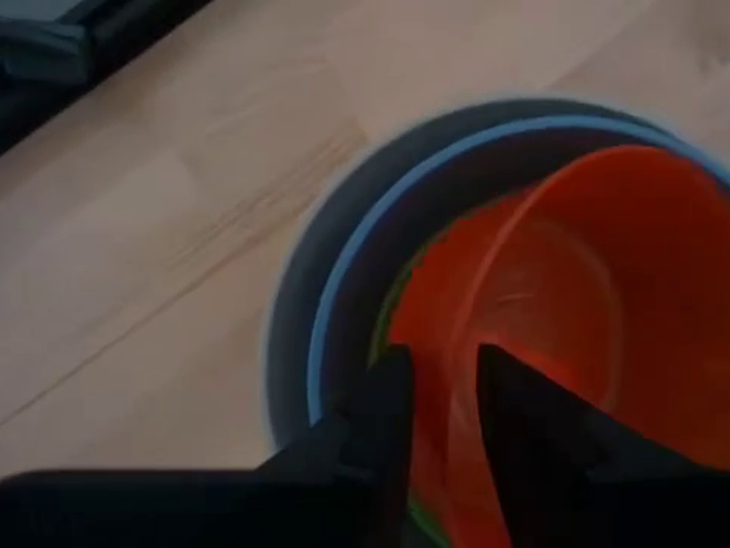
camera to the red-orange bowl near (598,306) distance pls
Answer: 6.1 in
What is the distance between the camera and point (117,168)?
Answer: 9.1 in
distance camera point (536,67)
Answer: 8.8 in
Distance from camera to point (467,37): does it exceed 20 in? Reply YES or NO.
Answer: NO
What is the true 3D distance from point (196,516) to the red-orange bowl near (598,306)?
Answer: 5.8 in
